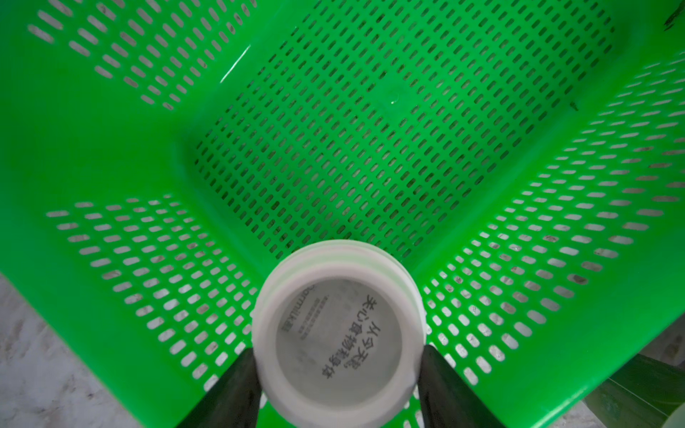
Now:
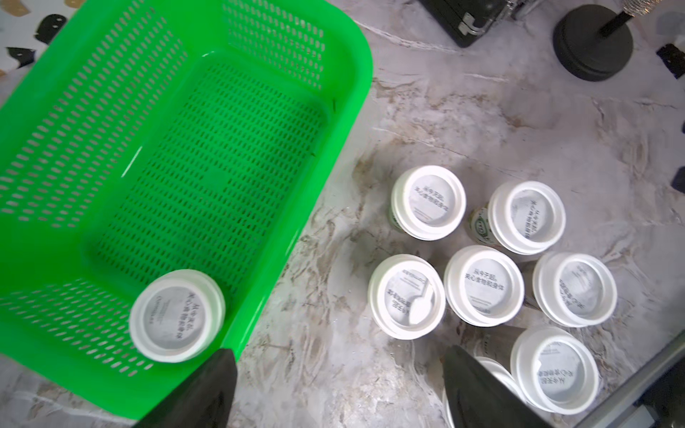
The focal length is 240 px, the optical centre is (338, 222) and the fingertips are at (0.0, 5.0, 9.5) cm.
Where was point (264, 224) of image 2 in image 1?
[445, 204]
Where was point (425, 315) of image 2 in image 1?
out of view
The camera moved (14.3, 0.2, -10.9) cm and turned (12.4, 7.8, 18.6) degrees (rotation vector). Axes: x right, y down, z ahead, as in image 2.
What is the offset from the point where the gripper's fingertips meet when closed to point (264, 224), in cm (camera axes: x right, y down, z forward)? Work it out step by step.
Same point in image 1: (445, 204)
Lens distortion: small
Without the rotation = (445, 204) rotated by (-12.4, -7.8, -18.6) degrees = (405, 228)
Disparity in x = 405 − 264 = 141 px
Pixels from centre = 405 − 338 = 67 px
Depth = (focal length × move right − pixels from centre × move ahead) ÷ disparity = (240 × 14.3 − 67 × (-10.9)) ÷ 141 = (3432 − (-730.3)) ÷ 141 = 4162.3 ÷ 141 = 29.5 cm
Right of the camera = (x − centre x) × depth ÷ focal length = (264 − 338) × 29.5 ÷ 240 = -9.1 cm
Down from the camera = (y − centre y) × depth ÷ focal length = (224 − 222) × 29.5 ÷ 240 = 0.2 cm
Offset = (right, down, depth) − fingertips = (-9.1, 0.2, 29.5) − (0.0, 5.0, 9.5) = (-9.1, -4.8, 20.0) cm
Between the fingers? no
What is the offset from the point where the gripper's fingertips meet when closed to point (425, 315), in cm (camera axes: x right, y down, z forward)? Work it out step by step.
Same point in image 1: out of view, so can't triangulate
Depth ≈ 21.9 cm
Right of the camera ≈ 8.0 cm
Down from the camera ≈ 8.0 cm
Offset = (right, down, depth) − fingertips = (8.0, 8.0, 21.9) − (0.0, 5.0, 9.5) = (8.0, 3.0, 12.4) cm
Between the fingers? no
